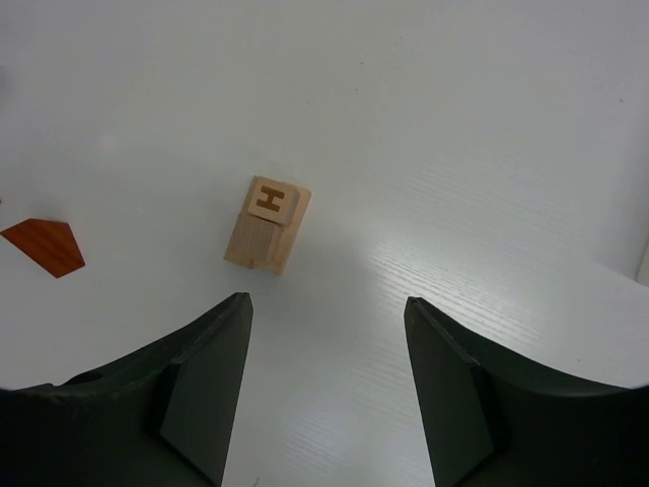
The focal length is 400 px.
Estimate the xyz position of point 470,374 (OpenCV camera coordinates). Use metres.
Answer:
(0.028, 0.026, 0.080)

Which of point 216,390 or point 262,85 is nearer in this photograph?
point 216,390

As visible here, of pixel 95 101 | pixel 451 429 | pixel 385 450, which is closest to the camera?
pixel 451 429

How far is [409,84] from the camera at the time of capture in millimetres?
339

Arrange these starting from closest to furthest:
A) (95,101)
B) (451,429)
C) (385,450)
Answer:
(451,429), (385,450), (95,101)

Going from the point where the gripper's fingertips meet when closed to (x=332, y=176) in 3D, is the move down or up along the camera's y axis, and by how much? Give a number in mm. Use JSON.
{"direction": "up", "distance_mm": 83}

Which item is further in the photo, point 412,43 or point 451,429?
point 412,43

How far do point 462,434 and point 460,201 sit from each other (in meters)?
0.274

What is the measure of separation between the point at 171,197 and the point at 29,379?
0.203 meters

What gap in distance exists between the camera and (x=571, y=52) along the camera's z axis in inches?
13.18

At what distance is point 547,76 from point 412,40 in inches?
4.66

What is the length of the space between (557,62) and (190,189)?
1.089 ft

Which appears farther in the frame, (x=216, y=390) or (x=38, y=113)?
(x=38, y=113)

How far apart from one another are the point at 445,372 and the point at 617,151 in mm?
334

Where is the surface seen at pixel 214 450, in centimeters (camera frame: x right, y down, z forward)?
(-3.2, 5.4, 10.6)

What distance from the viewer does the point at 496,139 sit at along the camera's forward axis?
0.335 m

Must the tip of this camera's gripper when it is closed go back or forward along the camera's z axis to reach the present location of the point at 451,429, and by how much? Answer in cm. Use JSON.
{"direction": "back", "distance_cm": 5.6}

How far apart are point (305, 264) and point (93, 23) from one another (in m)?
0.288

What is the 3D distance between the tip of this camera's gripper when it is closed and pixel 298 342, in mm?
197

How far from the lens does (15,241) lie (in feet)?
1.042

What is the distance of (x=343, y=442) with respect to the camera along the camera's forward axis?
332mm

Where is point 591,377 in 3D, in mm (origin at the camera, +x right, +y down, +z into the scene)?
(214, 107, 325)

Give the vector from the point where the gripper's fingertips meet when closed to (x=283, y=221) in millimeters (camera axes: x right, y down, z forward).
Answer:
(-33, -41, 147)

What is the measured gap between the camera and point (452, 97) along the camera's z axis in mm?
337

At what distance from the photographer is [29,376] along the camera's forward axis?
13.62 inches

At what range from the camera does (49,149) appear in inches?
13.85

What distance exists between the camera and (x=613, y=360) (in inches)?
12.78
